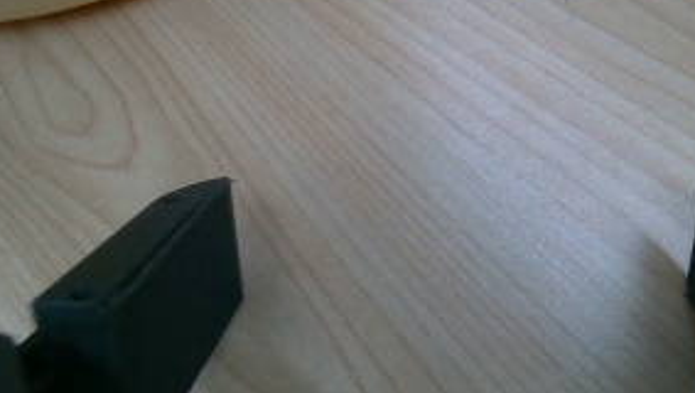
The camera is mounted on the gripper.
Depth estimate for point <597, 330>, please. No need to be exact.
approx. 9 cm
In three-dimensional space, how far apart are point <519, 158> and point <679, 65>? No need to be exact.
approx. 5 cm
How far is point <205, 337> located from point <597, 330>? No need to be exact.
approx. 7 cm
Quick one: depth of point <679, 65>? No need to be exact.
approx. 11 cm
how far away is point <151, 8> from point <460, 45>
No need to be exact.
approx. 8 cm
